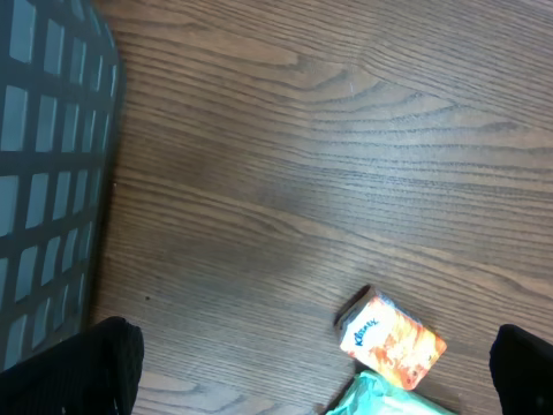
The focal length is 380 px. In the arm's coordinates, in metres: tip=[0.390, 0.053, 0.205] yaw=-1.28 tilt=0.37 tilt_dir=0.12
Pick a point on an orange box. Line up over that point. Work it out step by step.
Orange box: pixel (386, 339)
Spot straight below the gripper: (294, 227)
Error right in the image: about 0.072 m
Error up in the image: about -0.085 m
Image right, in the arm's axes = (cos(yaw), sin(yaw)) = (cos(-1.28), sin(-1.28)) = (0.287, -0.958)
Image up, in the arm's axes = (-sin(yaw), cos(yaw)) = (0.958, 0.287)
Move = error right * image right + error up * image up = 0.072 * (0.287, -0.958) + (-0.085) * (0.958, 0.287) = (-0.061, -0.093) m
Goal = tip + move = (0.390, 0.053) + (-0.061, -0.093) = (0.329, -0.040) m
Length of the move = sqrt((-0.061)^2 + (-0.093)^2) = 0.111 m
Already lined up (within 0.02 m)? 0.111 >= 0.02, so no
